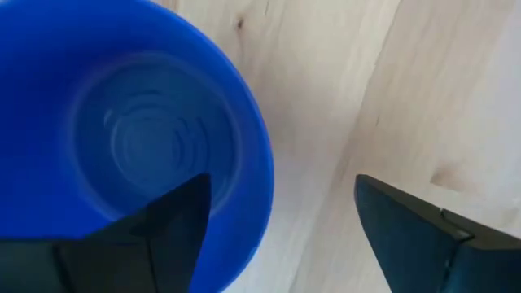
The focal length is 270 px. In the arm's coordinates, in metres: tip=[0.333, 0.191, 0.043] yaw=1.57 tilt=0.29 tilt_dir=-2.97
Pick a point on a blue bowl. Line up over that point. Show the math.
Blue bowl: at (131, 115)
Spot straight below the gripper: (281, 167)
Offset right in the image ~ -0.089 m
Offset up in the image ~ 0.031 m
Image right, in the arm's axes = (cos(yaw), sin(yaw)) = (cos(1.57), sin(1.57)) = (0.001, 1.000)
Image up, in the arm's axes = (-sin(yaw), cos(yaw)) = (-1.000, 0.001)
Move = offset right * image right + offset up * image up = -0.089 * (0.001, 1.000) + 0.031 * (-1.000, 0.001) = (-0.031, -0.089) m
Target = tip + move = (0.333, 0.191) + (-0.031, -0.089) = (0.302, 0.102) m
Distance to move = sqrt((-0.031)**2 + (-0.089)**2) = 0.094 m
Lined up to begin with (within 0.02 m)? 0.094 >= 0.02, so no
